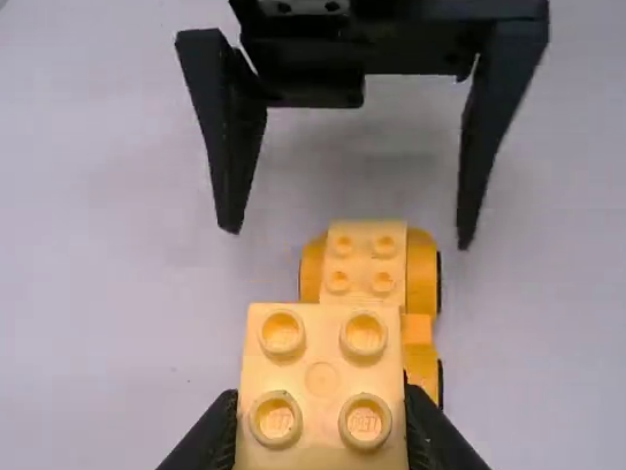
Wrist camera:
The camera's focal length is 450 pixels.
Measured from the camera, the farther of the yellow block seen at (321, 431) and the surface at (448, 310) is the surface at (448, 310).
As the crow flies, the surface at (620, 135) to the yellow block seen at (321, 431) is 9.3 in.
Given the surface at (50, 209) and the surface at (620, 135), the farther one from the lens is the surface at (50, 209).
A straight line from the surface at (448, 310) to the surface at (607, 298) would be 2.6 in long.
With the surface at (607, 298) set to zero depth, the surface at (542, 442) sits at -1.0 in.
